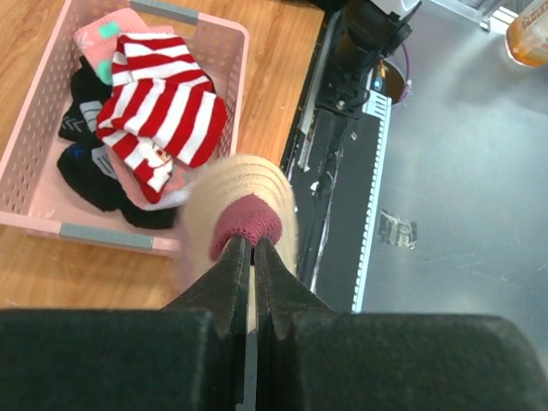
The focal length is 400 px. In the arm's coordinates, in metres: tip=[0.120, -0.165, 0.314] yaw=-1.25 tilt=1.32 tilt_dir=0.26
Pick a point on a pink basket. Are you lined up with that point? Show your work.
Pink basket: pixel (32, 202)
Going straight down, the gripper lands at: (188, 331)
Error right in the picture ~ -0.178 m
Error up in the picture ~ 0.119 m
Picture right, in the arm's axes = (cos(yaw), sin(yaw)) = (cos(-1.25), sin(-1.25)) = (0.315, -0.949)
Picture up, in the arm's axes = (-sin(yaw), cos(yaw)) = (0.949, 0.315)
Move = error right * picture right + error up * picture up = -0.178 * (0.315, -0.949) + 0.119 * (0.949, 0.315) = (0.057, 0.206) m
Goal = tip + move = (0.120, -0.165) + (0.057, 0.206) = (0.177, 0.041) m
Length of the move = sqrt(0.057**2 + 0.206**2) = 0.214 m
Lined up (within 0.02 m)? 0.214 >= 0.02, so no
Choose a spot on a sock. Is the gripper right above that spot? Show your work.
Sock: pixel (82, 164)
Going straight down, the gripper lands at: (188, 331)
Error right in the picture ~ -0.131 m
Error up in the picture ~ 0.155 m
Picture right, in the arm's axes = (cos(yaw), sin(yaw)) = (cos(-1.25), sin(-1.25)) = (0.315, -0.949)
Picture up, in the arm's axes = (-sin(yaw), cos(yaw)) = (0.949, 0.315)
Move = error right * picture right + error up * picture up = -0.131 * (0.315, -0.949) + 0.155 * (0.949, 0.315) = (0.106, 0.173) m
Goal = tip + move = (0.120, -0.165) + (0.106, 0.173) = (0.226, 0.008) m
Length of the move = sqrt(0.106**2 + 0.173**2) = 0.203 m
Lined up (within 0.02 m)? 0.203 >= 0.02, so no
